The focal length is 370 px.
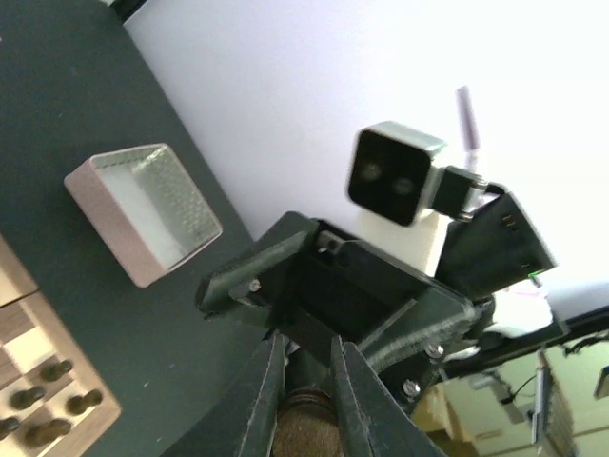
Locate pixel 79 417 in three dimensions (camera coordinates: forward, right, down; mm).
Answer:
(330, -203, 167)

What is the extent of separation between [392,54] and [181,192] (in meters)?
0.47

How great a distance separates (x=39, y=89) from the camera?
0.49 meters

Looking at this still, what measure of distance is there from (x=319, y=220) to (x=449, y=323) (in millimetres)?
97

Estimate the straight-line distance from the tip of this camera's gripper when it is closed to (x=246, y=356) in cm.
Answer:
55.4

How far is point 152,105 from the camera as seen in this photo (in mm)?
715

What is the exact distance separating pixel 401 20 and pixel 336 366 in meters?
0.75

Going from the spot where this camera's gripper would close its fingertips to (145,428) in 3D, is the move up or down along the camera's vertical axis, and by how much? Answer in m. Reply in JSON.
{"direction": "down", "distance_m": 0.184}

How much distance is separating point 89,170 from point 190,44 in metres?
0.48

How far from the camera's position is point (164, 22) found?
795mm

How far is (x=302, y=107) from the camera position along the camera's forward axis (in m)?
0.77

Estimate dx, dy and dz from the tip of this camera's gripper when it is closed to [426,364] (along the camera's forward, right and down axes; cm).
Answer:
(7.0, 5.3, 2.6)

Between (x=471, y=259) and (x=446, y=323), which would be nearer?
(x=446, y=323)

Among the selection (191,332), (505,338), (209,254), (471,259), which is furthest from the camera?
(209,254)

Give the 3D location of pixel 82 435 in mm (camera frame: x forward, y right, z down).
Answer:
(326, -198, 181)

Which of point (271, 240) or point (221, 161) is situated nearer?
point (271, 240)

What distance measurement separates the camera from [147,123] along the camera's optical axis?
67.1cm

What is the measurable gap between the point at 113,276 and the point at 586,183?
79.2 cm

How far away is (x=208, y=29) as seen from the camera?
2.539ft

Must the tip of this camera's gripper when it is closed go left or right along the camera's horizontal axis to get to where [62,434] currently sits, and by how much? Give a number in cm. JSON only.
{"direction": "left", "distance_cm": 19.0}

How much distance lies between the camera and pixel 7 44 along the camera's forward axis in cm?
48.4

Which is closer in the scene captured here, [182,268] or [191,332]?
[191,332]

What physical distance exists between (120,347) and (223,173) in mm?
496

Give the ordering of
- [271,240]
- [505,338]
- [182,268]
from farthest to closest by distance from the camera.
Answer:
[182,268]
[505,338]
[271,240]

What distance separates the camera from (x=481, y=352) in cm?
51.8

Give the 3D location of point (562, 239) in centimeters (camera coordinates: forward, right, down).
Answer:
(70.6, 49.2, 1.6)

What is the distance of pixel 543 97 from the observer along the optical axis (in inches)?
25.80
